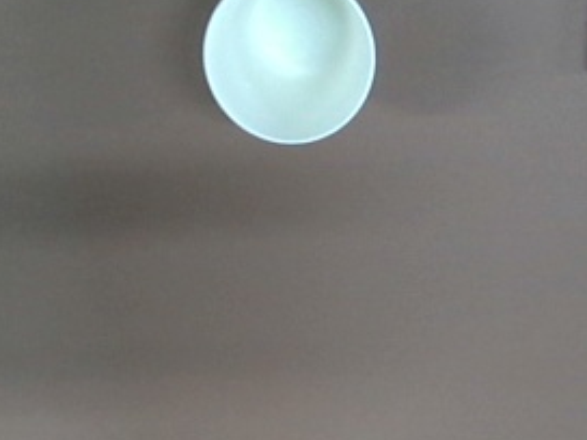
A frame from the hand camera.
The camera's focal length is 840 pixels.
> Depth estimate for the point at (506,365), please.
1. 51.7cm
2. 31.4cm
1.
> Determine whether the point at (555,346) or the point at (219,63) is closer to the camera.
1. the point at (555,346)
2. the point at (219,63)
2.
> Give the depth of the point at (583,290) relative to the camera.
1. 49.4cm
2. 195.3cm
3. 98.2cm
1.
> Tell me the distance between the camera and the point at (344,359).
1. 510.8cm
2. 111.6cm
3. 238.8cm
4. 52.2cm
4.
